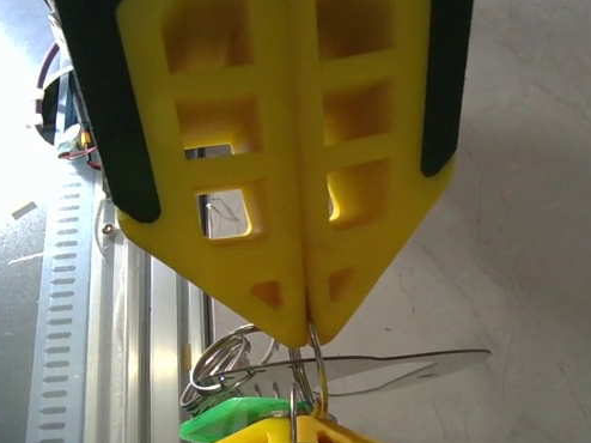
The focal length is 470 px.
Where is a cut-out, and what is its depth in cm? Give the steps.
Pixel: (205, 34)
Opposite edges: (163, 27), (248, 20)
Span in the image = √((248 − 163)² + (27 − 20)²) = 85 px
Physical span ≈ 1.0 cm
Distance from the camera = focal length × physical span / span in the image = 470 × 1.0 / 85 = 5.5 cm
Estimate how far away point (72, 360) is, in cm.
35.2
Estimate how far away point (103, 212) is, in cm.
39.3
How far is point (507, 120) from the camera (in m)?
0.418
